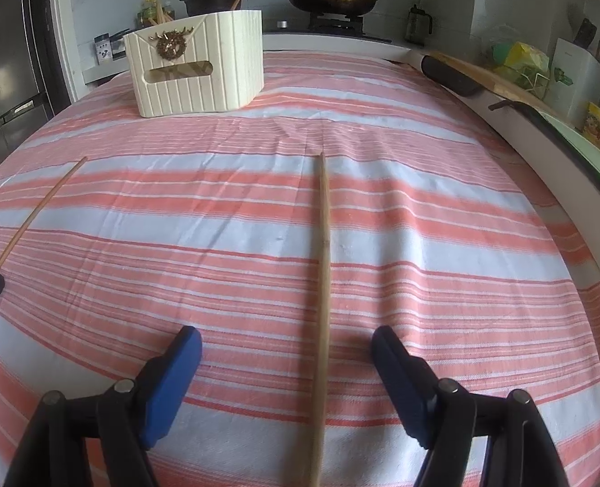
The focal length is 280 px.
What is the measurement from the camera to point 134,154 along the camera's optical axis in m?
0.226

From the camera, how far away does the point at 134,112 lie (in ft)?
1.024

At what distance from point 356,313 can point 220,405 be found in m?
0.072

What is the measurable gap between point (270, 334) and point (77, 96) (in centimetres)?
100.7

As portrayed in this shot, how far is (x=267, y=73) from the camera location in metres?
0.419

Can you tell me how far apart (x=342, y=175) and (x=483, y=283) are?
0.123 m

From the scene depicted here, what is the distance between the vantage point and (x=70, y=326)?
0.106 meters

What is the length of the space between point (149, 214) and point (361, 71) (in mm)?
486

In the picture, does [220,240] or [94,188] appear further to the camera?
[94,188]

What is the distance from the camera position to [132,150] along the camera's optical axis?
9.12 inches

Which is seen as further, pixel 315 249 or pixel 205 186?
pixel 205 186

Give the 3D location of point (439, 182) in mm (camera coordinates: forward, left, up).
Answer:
(205, -116, 52)

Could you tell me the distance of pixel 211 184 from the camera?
189 millimetres

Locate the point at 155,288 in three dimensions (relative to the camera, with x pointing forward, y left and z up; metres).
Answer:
(0.128, 0.075, -0.023)

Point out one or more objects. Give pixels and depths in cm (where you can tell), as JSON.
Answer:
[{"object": "wooden board", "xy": [484, 78], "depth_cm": 30.7}, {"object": "frying pan", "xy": [330, 0]}, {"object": "steel fridge", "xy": [6, 56]}, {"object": "cream ribbed utensil holder", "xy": [199, 74], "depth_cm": 25.7}, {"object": "paler chopstick", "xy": [324, 259], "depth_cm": 14.7}]

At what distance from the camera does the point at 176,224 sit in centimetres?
16.1

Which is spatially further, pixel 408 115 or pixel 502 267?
pixel 408 115

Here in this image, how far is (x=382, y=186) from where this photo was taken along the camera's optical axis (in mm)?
192
